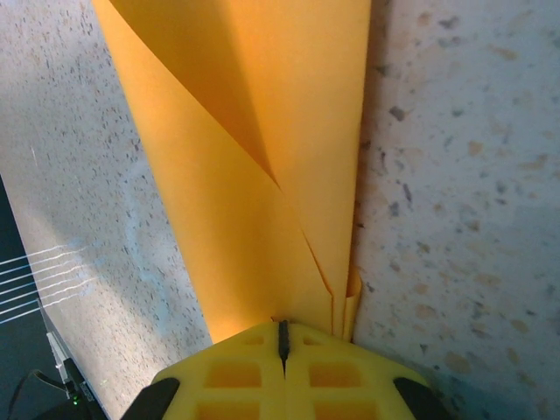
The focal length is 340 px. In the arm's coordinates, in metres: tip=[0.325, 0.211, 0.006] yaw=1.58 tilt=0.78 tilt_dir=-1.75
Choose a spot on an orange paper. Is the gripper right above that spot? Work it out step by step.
Orange paper: at (263, 157)
Spot straight below the gripper: (291, 336)
Error right in the picture: about -0.005 m
Error up in the picture: about 0.049 m
Picture right, in the arm's axes = (cos(yaw), sin(yaw)) = (cos(1.58), sin(1.58)) = (-0.009, 1.000)
Picture up, in the arm's axes = (-sin(yaw), cos(yaw)) = (-1.000, -0.009)
Move = error right * picture right + error up * picture up = -0.005 * (-0.009, 1.000) + 0.049 * (-1.000, -0.009) = (-0.049, -0.005) m
Goal = tip + move = (0.325, 0.211) + (-0.049, -0.005) = (0.276, 0.206) m
Distance to move = sqrt((-0.049)^2 + (-0.005)^2) = 0.049 m
Lined up (within 0.02 m)? 0.049 >= 0.02, so no
